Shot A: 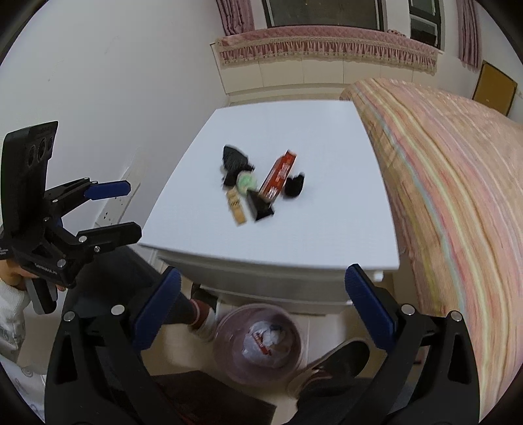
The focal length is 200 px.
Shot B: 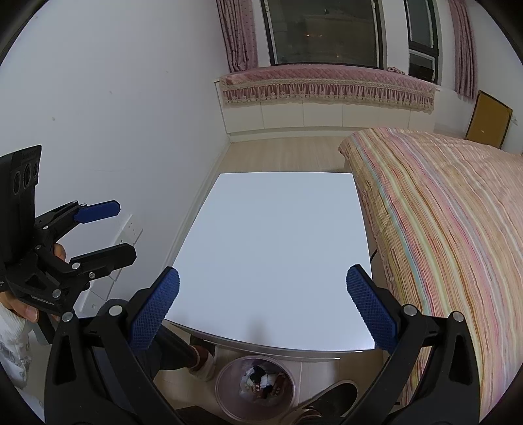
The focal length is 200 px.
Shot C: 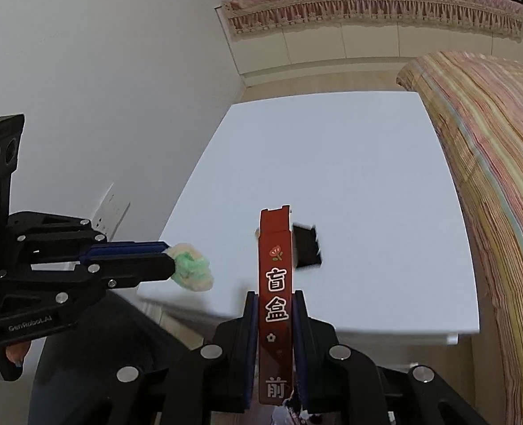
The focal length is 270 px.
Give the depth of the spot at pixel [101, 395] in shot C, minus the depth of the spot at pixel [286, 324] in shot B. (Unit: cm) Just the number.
-19.2
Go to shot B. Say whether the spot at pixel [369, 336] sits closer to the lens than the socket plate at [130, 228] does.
Yes
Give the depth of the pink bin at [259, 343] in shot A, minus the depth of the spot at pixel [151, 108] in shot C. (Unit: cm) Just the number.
-32.8
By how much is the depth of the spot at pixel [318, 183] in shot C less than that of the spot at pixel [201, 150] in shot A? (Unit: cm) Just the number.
5.7
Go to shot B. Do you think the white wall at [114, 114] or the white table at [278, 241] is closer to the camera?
white table
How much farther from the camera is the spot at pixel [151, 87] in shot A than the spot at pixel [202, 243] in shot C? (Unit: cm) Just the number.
39.1
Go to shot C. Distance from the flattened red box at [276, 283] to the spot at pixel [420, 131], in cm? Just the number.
32.6
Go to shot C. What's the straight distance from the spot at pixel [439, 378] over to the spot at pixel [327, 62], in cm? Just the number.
179.6
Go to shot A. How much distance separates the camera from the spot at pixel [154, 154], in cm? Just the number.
78.1
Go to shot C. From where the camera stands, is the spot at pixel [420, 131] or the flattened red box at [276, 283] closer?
flattened red box at [276, 283]
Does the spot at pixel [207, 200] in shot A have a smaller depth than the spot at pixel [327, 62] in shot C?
Yes
